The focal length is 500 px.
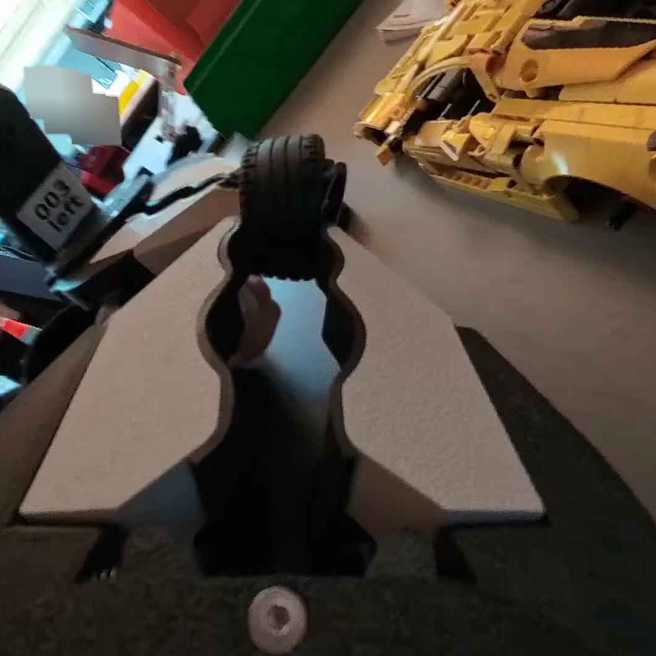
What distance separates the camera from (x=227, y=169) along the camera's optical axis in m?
0.183

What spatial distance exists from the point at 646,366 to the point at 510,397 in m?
0.108

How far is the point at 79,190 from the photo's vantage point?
25.8 centimetres

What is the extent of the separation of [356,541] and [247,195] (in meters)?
0.134

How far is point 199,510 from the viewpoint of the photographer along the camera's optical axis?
7.3 cm

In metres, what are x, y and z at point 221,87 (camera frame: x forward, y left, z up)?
(0.582, 0.134, 0.301)

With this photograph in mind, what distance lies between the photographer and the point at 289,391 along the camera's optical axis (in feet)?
0.970

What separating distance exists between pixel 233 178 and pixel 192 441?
12.5 cm

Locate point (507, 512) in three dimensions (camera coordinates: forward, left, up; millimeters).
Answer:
(68, -22, -23)

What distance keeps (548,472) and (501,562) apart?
0.63 inches

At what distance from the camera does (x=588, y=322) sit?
7.35 inches

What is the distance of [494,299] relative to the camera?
222 millimetres

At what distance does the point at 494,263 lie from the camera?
9.10 inches

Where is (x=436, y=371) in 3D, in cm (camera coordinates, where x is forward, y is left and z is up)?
(8.7, -1.8, -0.7)

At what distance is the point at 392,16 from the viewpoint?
1.494 feet

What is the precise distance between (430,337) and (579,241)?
141mm

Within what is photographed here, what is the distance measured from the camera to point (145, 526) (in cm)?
6.6
